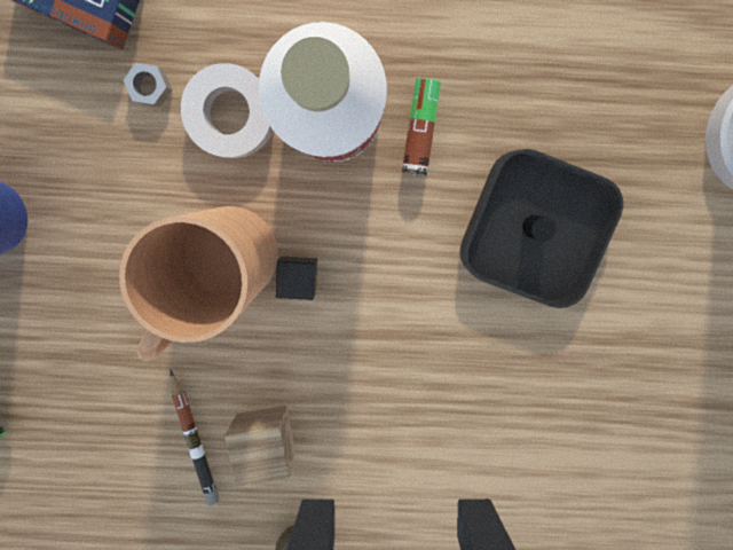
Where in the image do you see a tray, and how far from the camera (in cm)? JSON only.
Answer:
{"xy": [556, 197], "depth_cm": 41.3}

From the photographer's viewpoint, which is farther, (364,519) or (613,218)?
(364,519)

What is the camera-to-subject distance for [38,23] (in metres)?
0.392

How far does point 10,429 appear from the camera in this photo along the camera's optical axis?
1.453ft

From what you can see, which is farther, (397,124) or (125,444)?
(125,444)

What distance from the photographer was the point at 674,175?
16.31 inches

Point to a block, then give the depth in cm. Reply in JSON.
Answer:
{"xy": [296, 277], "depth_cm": 39.7}

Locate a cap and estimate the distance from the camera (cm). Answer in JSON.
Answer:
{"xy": [538, 228], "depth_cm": 39.2}

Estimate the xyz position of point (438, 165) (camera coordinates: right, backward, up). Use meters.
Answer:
(0.053, -0.411, 0.080)

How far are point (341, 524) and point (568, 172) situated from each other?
330mm

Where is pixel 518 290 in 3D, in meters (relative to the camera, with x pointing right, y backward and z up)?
(0.112, -0.415, -0.011)

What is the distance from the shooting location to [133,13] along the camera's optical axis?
38.8 cm

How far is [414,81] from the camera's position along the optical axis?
40.1 centimetres

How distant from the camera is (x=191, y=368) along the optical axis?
436 mm

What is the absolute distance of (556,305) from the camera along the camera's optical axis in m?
0.409

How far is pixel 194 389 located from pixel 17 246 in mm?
168

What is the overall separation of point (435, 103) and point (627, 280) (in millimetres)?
198

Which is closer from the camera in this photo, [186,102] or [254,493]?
[186,102]

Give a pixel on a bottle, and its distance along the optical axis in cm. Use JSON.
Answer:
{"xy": [322, 89], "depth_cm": 24.5}

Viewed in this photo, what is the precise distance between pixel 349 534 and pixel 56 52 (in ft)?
1.407

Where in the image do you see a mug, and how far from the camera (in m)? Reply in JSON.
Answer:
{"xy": [195, 274], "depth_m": 0.419}

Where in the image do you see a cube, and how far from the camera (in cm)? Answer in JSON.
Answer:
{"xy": [260, 446], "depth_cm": 40.5}

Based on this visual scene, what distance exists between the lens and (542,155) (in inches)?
15.38
